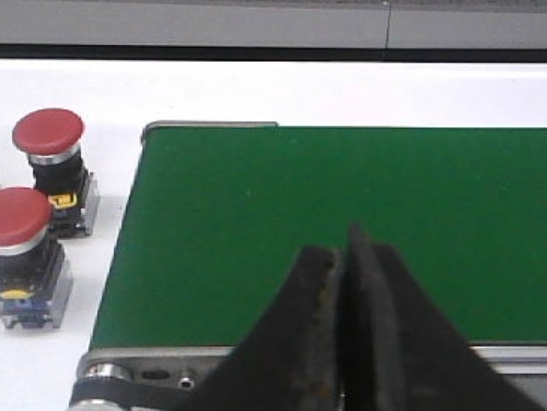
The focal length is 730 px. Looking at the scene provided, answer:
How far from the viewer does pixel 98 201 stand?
1.596 ft

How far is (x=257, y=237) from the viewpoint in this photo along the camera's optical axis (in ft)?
1.233

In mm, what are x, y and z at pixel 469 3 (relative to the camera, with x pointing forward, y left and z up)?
(555, -154, 158)

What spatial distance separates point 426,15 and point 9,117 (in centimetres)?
32.5

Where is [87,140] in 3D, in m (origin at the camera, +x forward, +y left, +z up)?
(0.536, 0.131, 0.047)

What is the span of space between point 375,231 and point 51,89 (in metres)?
0.319

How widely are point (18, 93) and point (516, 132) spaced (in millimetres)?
371

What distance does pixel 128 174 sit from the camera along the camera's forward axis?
1.676ft

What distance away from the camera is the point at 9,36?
605 millimetres

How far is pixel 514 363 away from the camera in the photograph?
1.091 ft

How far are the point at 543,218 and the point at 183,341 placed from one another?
0.629 ft

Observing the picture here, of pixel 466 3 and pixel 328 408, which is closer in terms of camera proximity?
pixel 328 408

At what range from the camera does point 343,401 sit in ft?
0.357

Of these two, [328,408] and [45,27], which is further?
[45,27]

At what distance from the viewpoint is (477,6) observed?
556 millimetres

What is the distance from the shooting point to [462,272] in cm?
35.6

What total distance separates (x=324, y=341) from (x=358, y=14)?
1.690 ft

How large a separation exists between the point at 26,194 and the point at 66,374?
0.095 metres

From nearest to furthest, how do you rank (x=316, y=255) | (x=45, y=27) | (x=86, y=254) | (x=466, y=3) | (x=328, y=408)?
(x=328, y=408) < (x=316, y=255) < (x=86, y=254) < (x=466, y=3) < (x=45, y=27)

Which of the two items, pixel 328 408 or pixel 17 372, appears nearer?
pixel 328 408

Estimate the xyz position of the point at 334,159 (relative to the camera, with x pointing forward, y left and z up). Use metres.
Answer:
(0.415, -0.035, 0.026)

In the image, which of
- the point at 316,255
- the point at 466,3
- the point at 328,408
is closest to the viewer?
the point at 328,408

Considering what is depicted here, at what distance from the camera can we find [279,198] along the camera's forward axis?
1.295 feet
